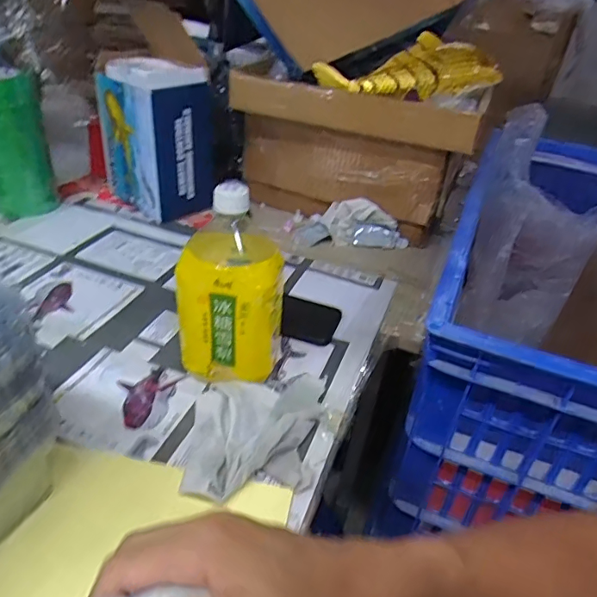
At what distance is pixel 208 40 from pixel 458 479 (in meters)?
0.885

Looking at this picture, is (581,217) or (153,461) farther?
(581,217)

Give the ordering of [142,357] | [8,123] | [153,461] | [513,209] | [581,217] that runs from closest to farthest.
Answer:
[153,461]
[142,357]
[8,123]
[513,209]
[581,217]

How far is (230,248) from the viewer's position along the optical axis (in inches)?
20.15

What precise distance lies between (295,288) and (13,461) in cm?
40.7

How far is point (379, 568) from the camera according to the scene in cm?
26.2

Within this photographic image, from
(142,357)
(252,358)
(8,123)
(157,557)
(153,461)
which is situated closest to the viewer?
(157,557)

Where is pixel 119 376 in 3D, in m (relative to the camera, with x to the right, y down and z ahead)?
(-0.187, 0.081, 0.525)

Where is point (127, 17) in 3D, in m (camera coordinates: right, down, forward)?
(-0.271, -0.446, 0.805)

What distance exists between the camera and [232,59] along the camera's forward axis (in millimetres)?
998

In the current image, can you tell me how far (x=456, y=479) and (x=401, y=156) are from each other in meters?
0.453

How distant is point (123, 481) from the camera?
0.419 m

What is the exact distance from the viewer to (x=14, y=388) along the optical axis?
13.01 inches

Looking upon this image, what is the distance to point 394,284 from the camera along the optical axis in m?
0.746

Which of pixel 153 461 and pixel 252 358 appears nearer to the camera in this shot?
pixel 153 461

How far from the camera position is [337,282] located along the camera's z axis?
2.341 ft

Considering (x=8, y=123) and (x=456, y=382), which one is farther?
(x=8, y=123)

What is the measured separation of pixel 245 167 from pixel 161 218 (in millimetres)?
177

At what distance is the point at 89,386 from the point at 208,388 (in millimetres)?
135

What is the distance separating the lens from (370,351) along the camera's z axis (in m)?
0.606

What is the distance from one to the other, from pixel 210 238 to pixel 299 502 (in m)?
0.264

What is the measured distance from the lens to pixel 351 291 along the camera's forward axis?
70.6 cm

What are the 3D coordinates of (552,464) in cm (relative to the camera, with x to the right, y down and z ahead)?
(27.0, 17.7, 53.1)
